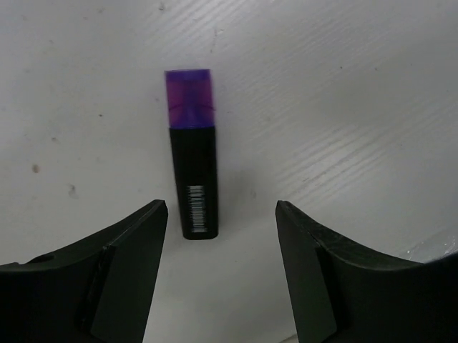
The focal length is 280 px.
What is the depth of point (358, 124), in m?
0.17
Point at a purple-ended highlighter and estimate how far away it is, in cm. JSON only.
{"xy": [191, 112], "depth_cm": 15.8}
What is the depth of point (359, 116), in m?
0.17
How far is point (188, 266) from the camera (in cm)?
20.1
